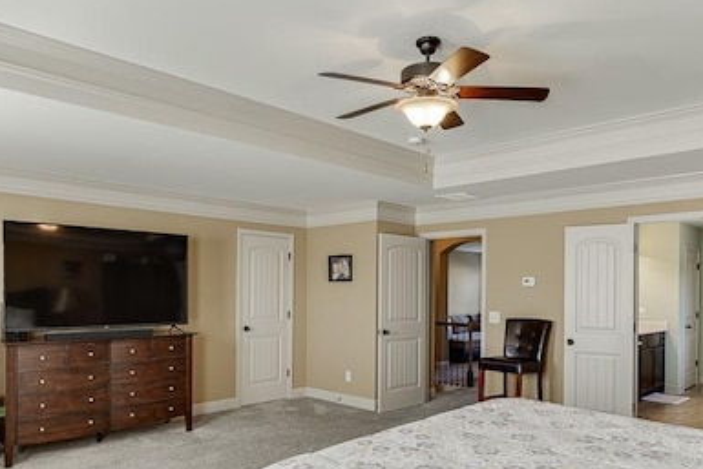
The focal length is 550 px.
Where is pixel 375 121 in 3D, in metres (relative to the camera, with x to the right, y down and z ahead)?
(0.17, -0.79, 4.10)

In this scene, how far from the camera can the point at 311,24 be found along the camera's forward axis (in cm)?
271

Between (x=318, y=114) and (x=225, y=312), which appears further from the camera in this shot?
(x=225, y=312)

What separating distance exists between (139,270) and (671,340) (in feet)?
22.0

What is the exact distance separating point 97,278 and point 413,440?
3651mm

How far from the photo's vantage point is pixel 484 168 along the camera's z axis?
4.95 meters

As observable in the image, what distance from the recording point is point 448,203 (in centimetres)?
626

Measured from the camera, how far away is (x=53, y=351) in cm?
425

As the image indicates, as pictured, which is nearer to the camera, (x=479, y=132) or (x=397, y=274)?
(x=479, y=132)

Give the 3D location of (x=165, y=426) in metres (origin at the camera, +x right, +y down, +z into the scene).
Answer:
(-1.82, 1.88, 5.22)

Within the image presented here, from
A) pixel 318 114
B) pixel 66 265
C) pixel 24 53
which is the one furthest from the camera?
pixel 66 265

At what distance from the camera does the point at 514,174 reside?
188 inches

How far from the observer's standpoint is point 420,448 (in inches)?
84.9

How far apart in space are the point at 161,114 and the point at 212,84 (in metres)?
0.35

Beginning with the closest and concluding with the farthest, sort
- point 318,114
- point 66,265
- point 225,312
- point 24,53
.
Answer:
point 24,53, point 318,114, point 66,265, point 225,312

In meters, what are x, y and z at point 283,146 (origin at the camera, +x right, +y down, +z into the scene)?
(-0.48, -0.60, 4.01)

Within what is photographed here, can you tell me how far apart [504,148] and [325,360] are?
338 cm

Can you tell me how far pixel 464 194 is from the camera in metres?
5.59

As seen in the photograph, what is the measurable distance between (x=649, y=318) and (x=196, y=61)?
277 inches

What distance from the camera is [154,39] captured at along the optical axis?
285 cm

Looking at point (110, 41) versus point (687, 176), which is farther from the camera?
point (687, 176)

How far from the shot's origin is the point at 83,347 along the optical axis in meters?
4.43

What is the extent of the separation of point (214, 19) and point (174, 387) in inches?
139
